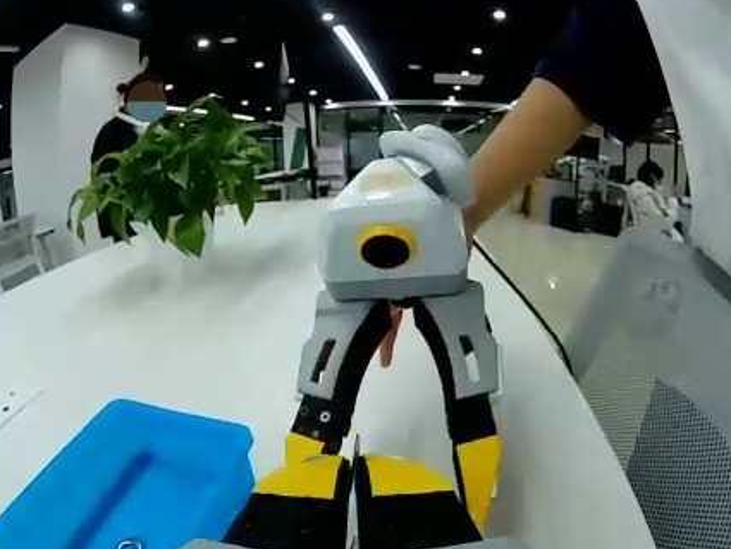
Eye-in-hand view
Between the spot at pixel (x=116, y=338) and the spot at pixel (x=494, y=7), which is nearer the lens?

The spot at pixel (x=116, y=338).

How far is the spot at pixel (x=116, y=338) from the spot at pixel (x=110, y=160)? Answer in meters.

0.388 meters.

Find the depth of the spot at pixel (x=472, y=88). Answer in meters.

5.272 meters.

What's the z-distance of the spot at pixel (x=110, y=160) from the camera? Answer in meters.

0.566 meters.

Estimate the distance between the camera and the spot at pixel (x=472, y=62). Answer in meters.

4.751 meters.

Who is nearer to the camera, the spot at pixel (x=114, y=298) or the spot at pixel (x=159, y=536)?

The spot at pixel (x=159, y=536).

